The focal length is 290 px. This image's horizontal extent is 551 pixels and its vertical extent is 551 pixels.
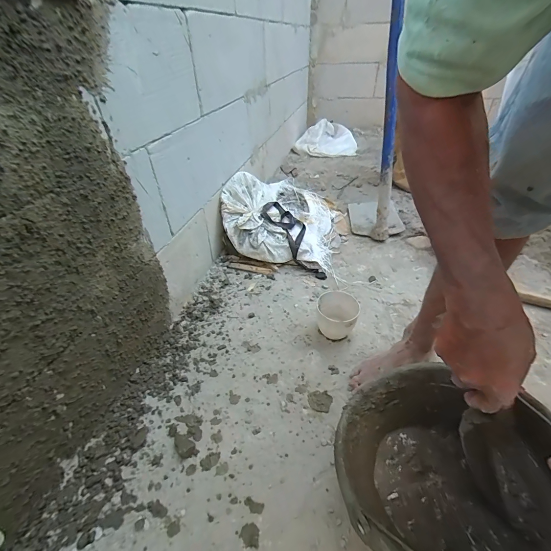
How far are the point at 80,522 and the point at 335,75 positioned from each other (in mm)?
2653

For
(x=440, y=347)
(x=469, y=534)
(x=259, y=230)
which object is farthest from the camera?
(x=259, y=230)

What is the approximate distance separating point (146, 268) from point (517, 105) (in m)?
0.637

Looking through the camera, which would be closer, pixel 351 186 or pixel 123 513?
pixel 123 513

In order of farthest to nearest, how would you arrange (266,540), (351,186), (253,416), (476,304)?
(351,186) → (253,416) → (266,540) → (476,304)

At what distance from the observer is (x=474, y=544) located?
351mm

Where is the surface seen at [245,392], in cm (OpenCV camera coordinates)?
(-6.2, 24.2, 59.6)

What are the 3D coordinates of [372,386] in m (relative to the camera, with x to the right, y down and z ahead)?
(0.153, 0.175, 0.457)

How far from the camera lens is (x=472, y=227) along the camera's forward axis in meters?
0.260

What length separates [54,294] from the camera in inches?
16.10

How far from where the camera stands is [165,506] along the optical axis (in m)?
0.449

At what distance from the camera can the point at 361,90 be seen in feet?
7.160

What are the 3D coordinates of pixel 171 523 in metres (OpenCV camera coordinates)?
(-0.156, 0.372, 0.433)

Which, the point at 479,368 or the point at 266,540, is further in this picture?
the point at 266,540

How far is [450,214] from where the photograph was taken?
269mm

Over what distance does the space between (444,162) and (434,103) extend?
2.01 inches

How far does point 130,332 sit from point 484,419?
594 millimetres

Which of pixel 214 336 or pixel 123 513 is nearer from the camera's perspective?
pixel 123 513

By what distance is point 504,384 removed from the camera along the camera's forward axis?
0.276 metres

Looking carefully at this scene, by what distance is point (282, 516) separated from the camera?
0.436 m

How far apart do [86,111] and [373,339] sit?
27.18 inches

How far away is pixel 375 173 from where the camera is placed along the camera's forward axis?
5.104 ft

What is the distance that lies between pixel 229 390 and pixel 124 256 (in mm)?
338
